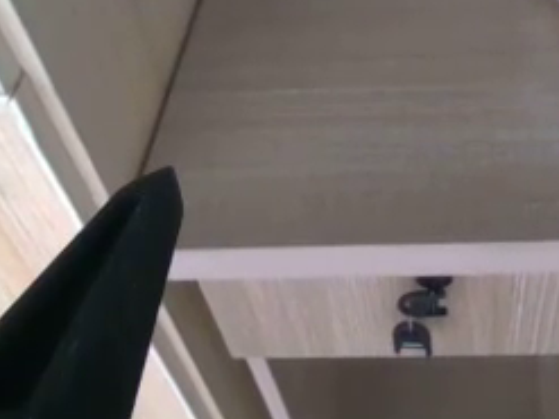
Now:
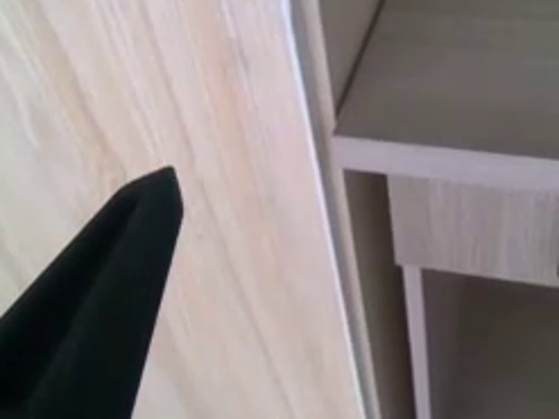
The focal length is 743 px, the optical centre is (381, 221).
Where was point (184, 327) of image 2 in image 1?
out of view
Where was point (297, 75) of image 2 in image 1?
[62, 195]
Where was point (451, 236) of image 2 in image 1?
[281, 328]
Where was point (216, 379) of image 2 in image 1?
out of view
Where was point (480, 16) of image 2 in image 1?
[278, 87]
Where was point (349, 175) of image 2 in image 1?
hidden
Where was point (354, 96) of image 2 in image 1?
hidden
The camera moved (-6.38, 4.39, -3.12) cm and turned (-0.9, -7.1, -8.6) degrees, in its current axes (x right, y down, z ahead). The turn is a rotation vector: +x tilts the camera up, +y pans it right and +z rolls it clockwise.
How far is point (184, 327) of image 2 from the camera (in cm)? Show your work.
Match in image 1: out of view, so can't triangulate
Depth ≈ 69.4 cm
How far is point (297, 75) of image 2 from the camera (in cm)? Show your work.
Match in image 1: (62, 195)
Lens distortion: small
Without the rotation = (62, 195) rotated by (0.9, 7.1, 8.6) degrees = (173, 146)
Parallax in x = 173 - 297 = -124 px
Pixels from centre = 173 - 381 = -208 px
Depth = (focal length × move right - pixels from centre × move ahead) / parallax = (743 × (-6.38) - (-208) × (-3.12)) / (-124) = (-4740.34 - 648.96) / (-124) = -5389.3 / (-124) = 43.5 cm
